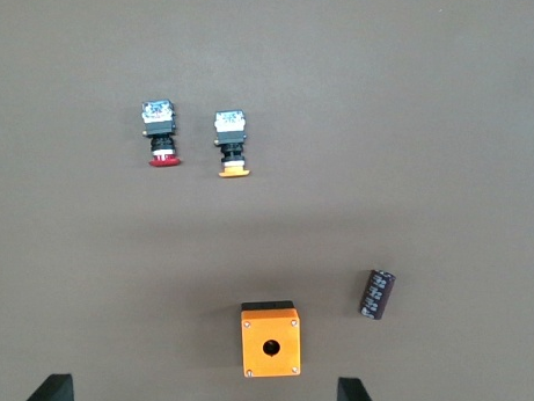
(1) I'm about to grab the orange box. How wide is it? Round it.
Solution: roughly 7 centimeters
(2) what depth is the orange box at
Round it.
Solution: roughly 56 centimeters
